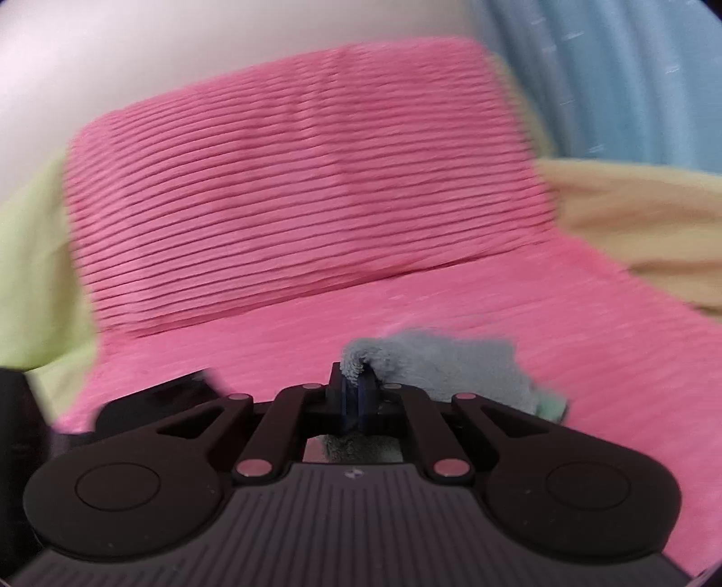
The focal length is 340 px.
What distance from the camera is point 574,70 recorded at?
0.362m

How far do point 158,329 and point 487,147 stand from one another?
1.915 ft

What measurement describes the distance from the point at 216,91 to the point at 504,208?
0.503 meters

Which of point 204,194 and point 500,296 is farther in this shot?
point 204,194

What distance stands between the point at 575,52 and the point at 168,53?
0.787 metres

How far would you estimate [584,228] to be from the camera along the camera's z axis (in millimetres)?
361

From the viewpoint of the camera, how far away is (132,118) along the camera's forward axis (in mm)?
416

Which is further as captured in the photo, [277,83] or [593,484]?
[277,83]

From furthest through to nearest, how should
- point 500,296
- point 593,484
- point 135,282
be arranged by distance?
point 135,282, point 500,296, point 593,484

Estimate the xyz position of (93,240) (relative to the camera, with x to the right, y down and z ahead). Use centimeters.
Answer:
(-42.5, -10.0, 40.6)

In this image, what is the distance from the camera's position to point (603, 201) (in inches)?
12.34

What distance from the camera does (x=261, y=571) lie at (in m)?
0.034

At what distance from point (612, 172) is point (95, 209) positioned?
70.9 cm

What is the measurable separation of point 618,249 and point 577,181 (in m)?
0.098

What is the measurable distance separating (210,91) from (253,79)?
0.249 ft

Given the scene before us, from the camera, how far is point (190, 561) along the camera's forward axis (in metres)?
0.034

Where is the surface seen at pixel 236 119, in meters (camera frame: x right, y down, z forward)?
(-0.196, -0.282, 0.442)

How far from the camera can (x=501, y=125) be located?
1.561ft

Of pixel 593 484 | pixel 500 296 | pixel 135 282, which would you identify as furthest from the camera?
pixel 135 282

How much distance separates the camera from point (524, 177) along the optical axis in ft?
1.495

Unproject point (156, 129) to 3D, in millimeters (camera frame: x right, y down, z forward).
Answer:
(-333, -280, 421)

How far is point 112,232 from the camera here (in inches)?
16.19

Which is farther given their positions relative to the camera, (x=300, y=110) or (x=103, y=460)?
(x=300, y=110)
